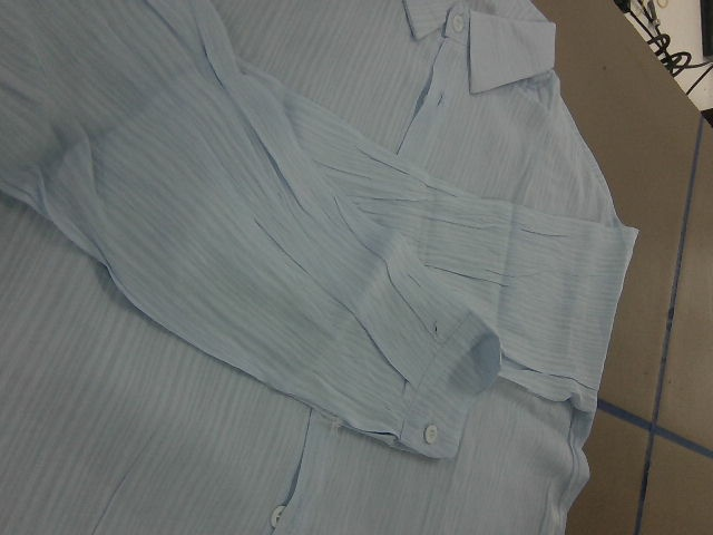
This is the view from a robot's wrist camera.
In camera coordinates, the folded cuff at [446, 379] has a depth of 37.7cm.
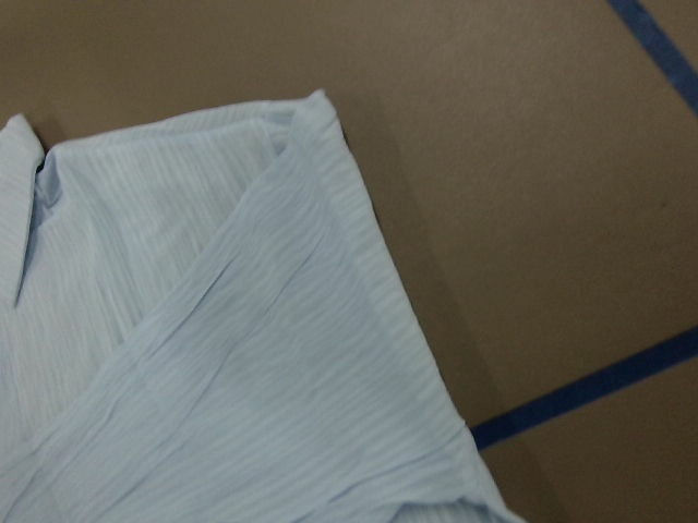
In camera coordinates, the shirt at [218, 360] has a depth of 26.2cm.
